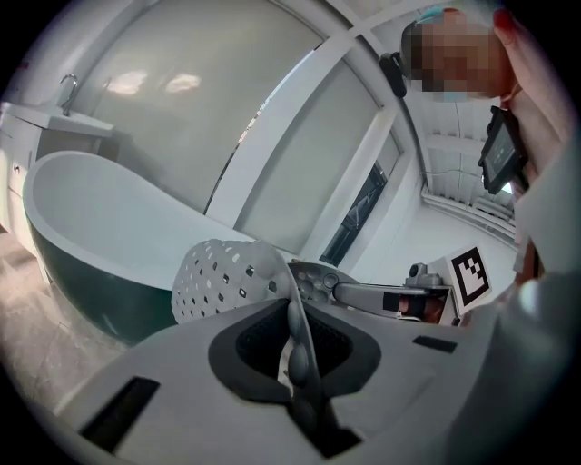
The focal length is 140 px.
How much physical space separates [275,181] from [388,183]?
1.762 meters

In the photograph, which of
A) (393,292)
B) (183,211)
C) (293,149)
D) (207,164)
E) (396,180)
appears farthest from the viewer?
(396,180)

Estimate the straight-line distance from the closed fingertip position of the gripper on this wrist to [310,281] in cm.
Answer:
6.5

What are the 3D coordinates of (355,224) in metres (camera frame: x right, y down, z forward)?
(0.961, -0.116, 1.911)

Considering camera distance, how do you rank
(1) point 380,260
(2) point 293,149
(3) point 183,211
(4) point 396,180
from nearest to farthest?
(3) point 183,211
(2) point 293,149
(4) point 396,180
(1) point 380,260

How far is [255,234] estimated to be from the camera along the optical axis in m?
1.205

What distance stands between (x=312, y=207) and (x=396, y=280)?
2490 mm

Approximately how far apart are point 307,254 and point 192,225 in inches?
42.29

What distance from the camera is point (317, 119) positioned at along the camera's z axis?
99.6 centimetres

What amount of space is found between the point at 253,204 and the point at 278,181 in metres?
0.282

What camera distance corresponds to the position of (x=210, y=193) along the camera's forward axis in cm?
90.3

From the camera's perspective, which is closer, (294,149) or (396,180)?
(294,149)

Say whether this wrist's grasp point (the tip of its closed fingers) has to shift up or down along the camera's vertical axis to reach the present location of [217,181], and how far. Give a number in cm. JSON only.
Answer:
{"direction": "up", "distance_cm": 42.5}

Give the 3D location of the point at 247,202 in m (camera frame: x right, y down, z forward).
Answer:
(-0.342, -0.245, 1.056)

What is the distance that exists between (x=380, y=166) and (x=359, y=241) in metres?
1.098

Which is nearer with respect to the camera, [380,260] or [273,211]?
[273,211]

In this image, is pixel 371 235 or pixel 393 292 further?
pixel 371 235

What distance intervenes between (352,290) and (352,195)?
1311mm

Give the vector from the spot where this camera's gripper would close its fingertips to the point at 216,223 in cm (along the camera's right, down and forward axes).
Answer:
(-49.0, -11.1, 72.6)

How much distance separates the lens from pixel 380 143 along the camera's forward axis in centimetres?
117.9

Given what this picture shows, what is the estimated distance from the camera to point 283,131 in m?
0.820

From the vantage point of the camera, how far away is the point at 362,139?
127.8cm

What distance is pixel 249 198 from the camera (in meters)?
1.054

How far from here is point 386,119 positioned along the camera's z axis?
112.1 cm

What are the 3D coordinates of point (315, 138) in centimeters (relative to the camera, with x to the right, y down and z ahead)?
(22.4, -83.8, 107.0)

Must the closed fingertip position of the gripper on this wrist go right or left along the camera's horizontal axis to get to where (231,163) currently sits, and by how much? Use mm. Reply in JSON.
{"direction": "left", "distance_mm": 372}

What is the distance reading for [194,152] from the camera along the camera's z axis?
29.20 inches
